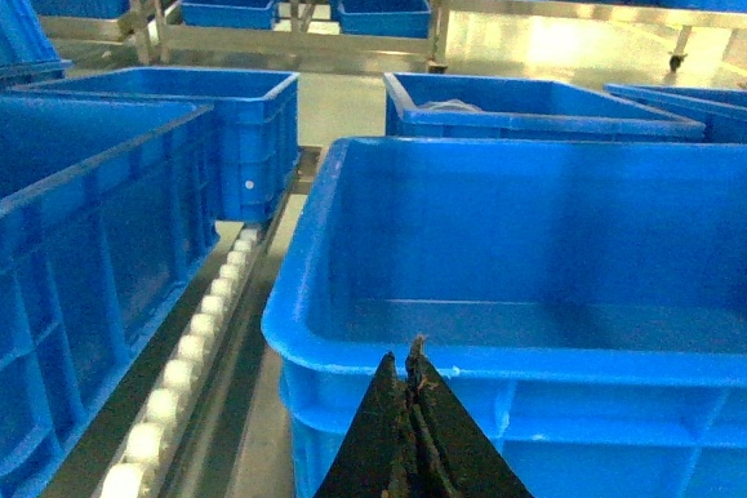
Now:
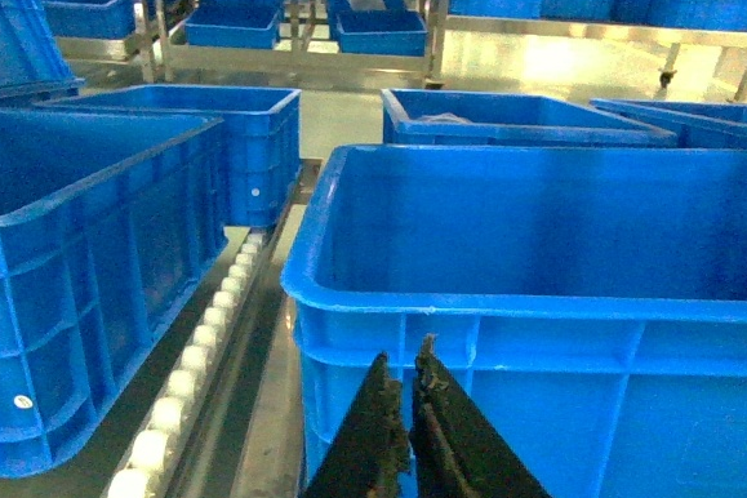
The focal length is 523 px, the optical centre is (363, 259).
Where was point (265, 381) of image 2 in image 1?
[253, 409]
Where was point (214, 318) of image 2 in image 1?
[202, 327]
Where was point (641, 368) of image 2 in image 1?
[718, 441]
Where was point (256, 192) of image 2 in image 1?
[249, 185]
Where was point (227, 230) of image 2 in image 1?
[219, 225]
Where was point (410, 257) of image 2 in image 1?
[416, 260]
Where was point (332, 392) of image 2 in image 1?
[326, 459]
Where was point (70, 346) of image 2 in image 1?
[25, 376]
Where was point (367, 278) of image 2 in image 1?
[368, 282]
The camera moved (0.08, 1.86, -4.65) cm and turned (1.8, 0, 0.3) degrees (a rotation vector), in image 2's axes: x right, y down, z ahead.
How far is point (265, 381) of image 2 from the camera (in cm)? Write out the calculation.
Match in image 1: (253, 409)
Lens distortion: small
With the camera's turn undone = (253, 409) rotated by (-1.8, 0, -0.3) degrees = (253, 428)
Parallax in y = 428 − 381 = 47 px
Pixels from centre = 428 − 259 = 169 px
Depth = (focal length × move down − pixels from centre × move ahead) ÷ parallax = (523 × 1.86 − 169 × (-4.65)) ÷ 47 = (972.78 − (-785.85)) ÷ 47 = 1758.63 ÷ 47 = 37.4 cm
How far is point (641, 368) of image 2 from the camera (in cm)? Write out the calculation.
Match in image 1: (718, 441)
Lens distortion: small
With the camera's turn undone = (718, 441) rotated by (-1.8, 0, -0.3) degrees = (723, 458)
Parallax in y = 458 − 368 = 90 px
Pixels from centre = 458 − 259 = 199 px
Depth = (focal length × move down − pixels from centre × move ahead) ÷ parallax = (523 × 1.86 − 199 × (-4.65)) ÷ 90 = (972.78 − (-925.35)) ÷ 90 = 1898.13 ÷ 90 = 21.1 cm
